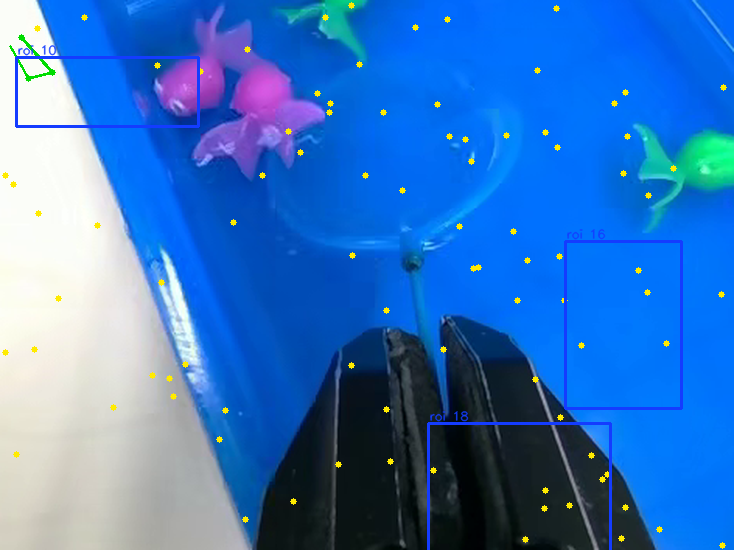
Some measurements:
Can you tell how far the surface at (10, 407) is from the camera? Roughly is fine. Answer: 19cm
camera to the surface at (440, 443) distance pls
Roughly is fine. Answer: 7cm
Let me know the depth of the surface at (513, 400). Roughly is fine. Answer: 7cm
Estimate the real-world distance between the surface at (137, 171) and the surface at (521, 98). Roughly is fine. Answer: 12cm
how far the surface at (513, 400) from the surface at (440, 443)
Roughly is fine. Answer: 1cm
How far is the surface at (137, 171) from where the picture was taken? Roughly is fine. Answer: 11cm
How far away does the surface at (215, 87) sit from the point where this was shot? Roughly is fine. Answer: 18cm
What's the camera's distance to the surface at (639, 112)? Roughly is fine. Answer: 18cm
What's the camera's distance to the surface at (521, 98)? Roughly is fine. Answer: 19cm
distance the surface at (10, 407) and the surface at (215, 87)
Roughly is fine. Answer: 12cm
